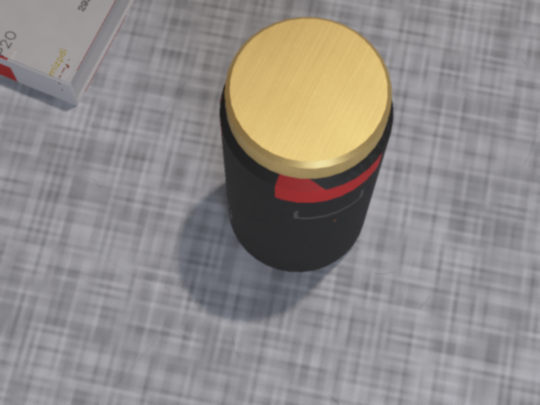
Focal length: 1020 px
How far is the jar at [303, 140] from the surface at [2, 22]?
Approx. 22.7 cm.

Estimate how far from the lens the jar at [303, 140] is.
Approx. 39.2 cm.

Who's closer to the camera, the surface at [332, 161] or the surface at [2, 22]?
The surface at [332, 161].

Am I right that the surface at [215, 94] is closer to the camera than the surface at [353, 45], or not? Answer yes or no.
No.

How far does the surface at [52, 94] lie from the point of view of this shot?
Approx. 55.3 cm.

